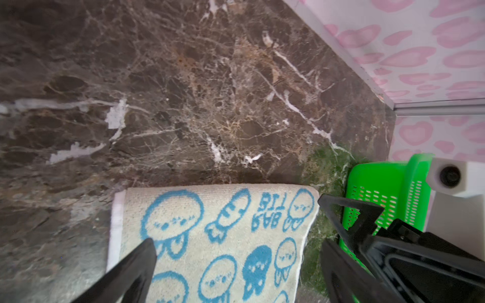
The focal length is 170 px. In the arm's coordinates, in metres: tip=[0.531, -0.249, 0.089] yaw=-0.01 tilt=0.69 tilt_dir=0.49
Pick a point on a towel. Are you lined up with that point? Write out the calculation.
Towel: at (228, 234)
Where the gripper would land if lowered vertically: (188, 203)
Offset right in the picture ≈ 0.045 m
Offset up in the picture ≈ -0.047 m
Picture right, in the arm's axes = (cos(yaw), sin(yaw)) = (cos(-0.01), sin(-0.01)) = (1.000, -0.010)
Picture up, in the arm's axes = (-sin(yaw), cos(yaw)) = (0.010, 1.000)
Move = offset right * picture right + offset up * picture up = 0.045 * (1.000, -0.010) + (-0.047) * (0.010, 1.000) = (0.045, -0.047) m
Goal = tip + move = (0.531, -0.249) + (0.045, -0.047) = (0.576, -0.296) m
Length of the move = sqrt(0.045^2 + (-0.047)^2) = 0.065 m
Lined up (within 0.02 m)? 0.065 >= 0.02, so no
